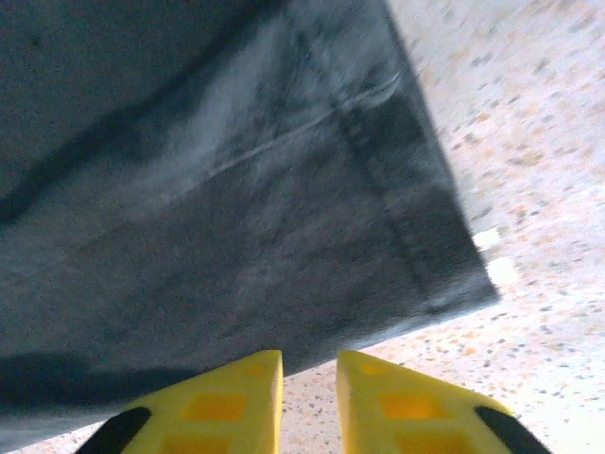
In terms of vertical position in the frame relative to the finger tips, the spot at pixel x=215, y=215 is further up.
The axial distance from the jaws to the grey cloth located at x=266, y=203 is 6 cm.
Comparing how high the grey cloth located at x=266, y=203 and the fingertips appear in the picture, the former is higher.
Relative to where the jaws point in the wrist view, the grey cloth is 2 cm up.
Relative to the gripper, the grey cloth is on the left.
